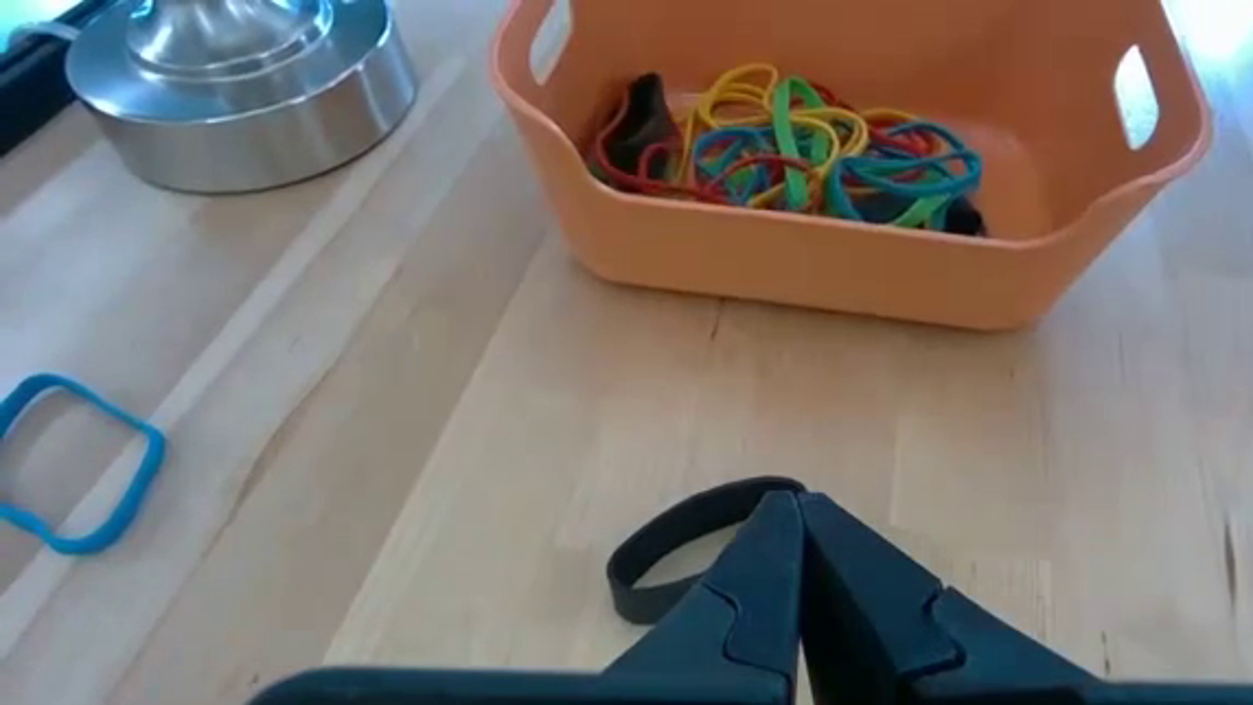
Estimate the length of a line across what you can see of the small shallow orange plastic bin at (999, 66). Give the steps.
Real size ~ 17.7 cm
Edges: (535, 164), (1192, 164)
Size in the image = 1192 - 535 = 657 px
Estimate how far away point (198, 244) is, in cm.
26.7
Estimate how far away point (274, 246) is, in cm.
26.6
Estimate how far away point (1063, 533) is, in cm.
20.5
